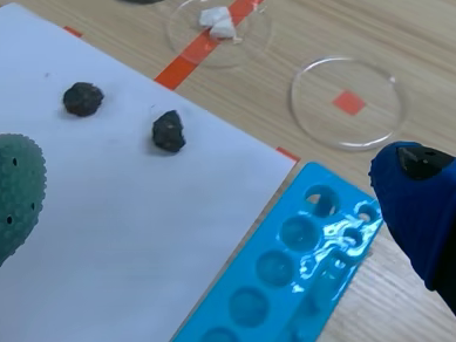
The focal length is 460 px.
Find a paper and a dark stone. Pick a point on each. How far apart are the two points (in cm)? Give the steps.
Paper: at (140, 226), depth ≈ 30.6 cm
Dark stone: at (168, 138), depth ≈ 32.7 cm
Offset in the image plane ≈ 6.1 cm
Depth offset = 32.7 − 30.6 = 2.1 cm
Distance = √(offset in the image plane² + depth offset²) = √(6.1² + 2.1²) = 6.5 cm
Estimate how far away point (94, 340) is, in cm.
26.7
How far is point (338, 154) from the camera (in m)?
0.34
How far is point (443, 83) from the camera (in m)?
0.38
